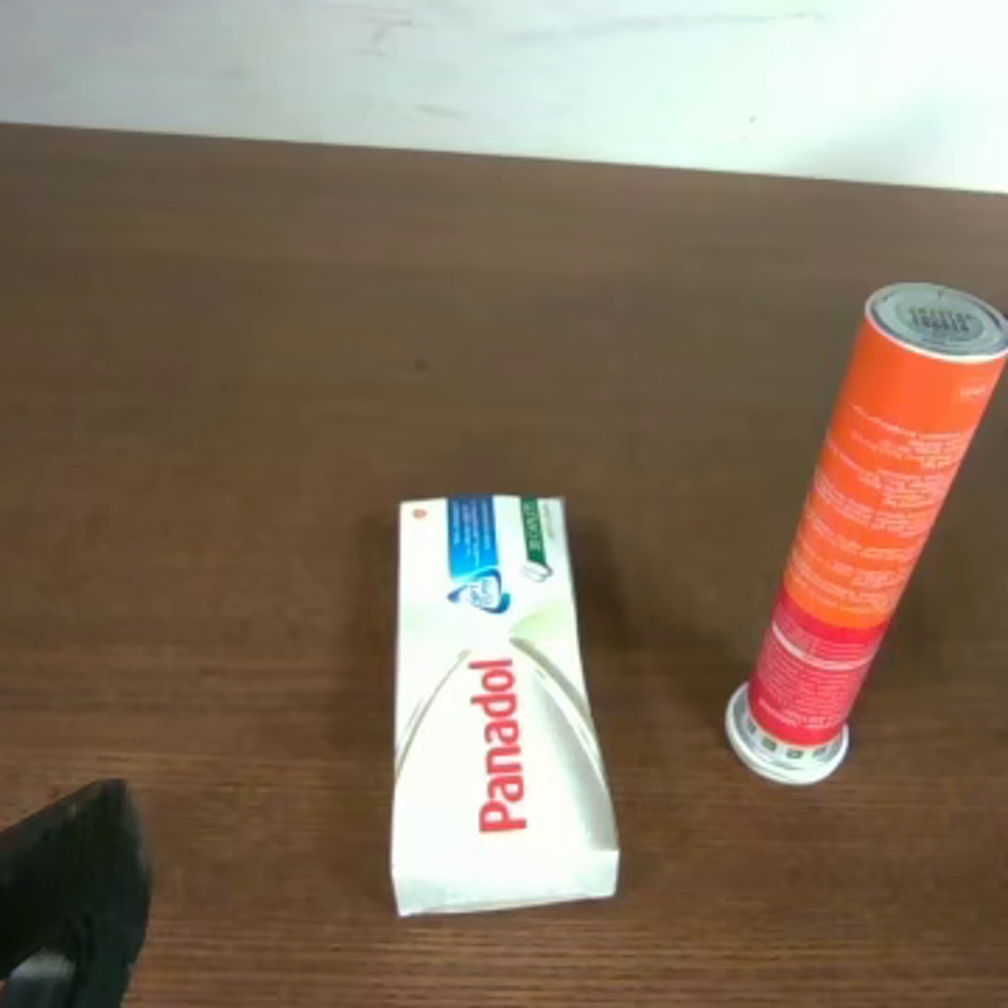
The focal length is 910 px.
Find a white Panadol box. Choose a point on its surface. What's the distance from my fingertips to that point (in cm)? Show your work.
Where the fingertips would meet: pixel (584, 828), depth ~ 9.5 cm
White Panadol box: pixel (499, 788), depth ~ 21.1 cm
Forward = object depth - fingertip depth = 21.1 - 9.5 = 11.6 cm
Right of the fingertips ~ -2.1 cm
Down from the fingertips ~ 3.2 cm
Distance = sqrt(forward**2 + right**2 + down**2) = sqrt(11.6**2 + (-2.1)**2 + 3.2**2) = 12.2 cm
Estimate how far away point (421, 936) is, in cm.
21.2
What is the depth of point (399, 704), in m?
0.228
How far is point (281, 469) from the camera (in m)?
0.330
